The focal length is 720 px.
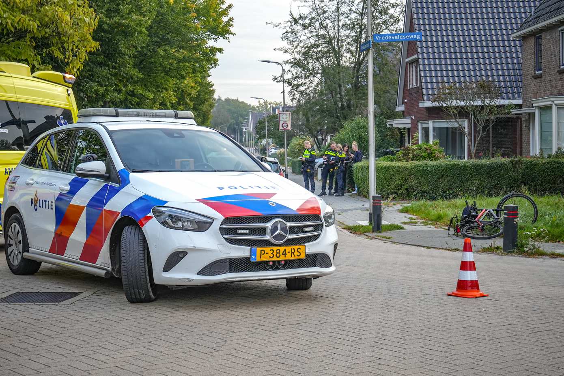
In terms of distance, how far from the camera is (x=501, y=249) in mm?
12375

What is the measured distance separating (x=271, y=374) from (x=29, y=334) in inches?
89.8

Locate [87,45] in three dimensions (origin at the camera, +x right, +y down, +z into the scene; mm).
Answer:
(-4613, -3384, 17156)

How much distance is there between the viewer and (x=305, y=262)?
6.84 metres

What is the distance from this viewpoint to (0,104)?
477 inches

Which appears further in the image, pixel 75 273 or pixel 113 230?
pixel 75 273

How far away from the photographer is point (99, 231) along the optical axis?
23.6ft

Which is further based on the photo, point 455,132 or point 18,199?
point 455,132

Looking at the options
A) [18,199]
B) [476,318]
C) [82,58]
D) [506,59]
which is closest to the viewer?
[476,318]

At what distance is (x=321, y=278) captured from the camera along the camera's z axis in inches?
341

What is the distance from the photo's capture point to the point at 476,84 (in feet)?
88.6

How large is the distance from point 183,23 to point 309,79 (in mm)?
18635

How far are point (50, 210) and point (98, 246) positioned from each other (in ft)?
3.95

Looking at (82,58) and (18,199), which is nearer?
(18,199)

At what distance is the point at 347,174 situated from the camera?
26.2 metres

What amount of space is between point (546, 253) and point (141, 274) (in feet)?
25.3

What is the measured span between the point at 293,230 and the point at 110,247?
182 cm

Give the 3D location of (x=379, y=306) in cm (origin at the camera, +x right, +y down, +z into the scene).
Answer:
(94, 114, 694)

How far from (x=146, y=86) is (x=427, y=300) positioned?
83.1 ft

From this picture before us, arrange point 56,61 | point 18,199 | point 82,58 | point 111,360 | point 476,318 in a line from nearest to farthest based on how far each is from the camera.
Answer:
1. point 111,360
2. point 476,318
3. point 18,199
4. point 82,58
5. point 56,61

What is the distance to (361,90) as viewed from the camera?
49844 mm

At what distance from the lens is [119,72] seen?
26.8 meters

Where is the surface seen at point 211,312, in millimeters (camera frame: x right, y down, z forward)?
(-637, 1131, 6535)
